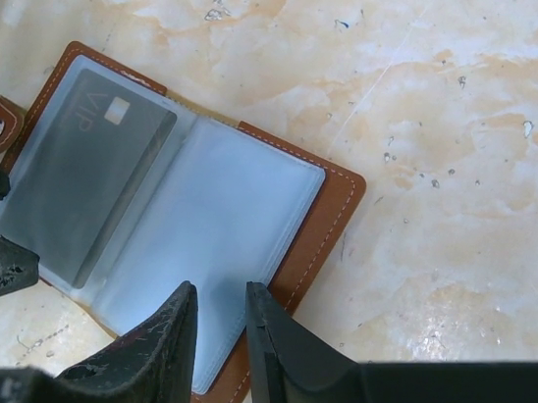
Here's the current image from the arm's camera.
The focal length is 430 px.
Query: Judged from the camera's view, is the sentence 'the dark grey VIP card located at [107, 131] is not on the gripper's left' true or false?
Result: False
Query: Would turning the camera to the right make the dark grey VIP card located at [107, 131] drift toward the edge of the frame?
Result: Yes
